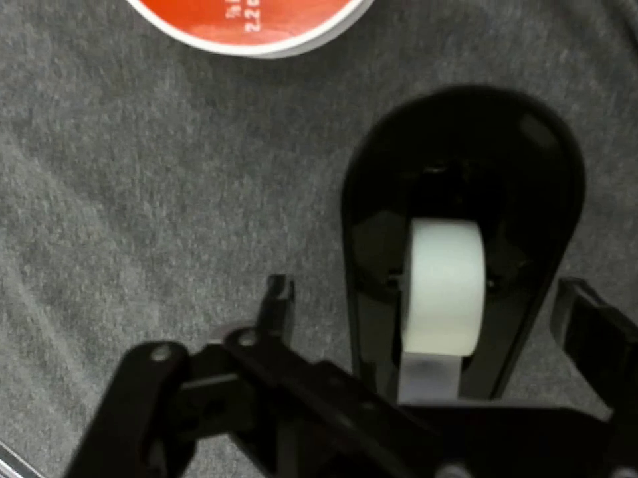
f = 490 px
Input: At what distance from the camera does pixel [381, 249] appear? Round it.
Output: 7 in
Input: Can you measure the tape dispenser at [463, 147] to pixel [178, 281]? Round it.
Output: 5 in
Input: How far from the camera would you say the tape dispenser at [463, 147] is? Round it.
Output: 7 in
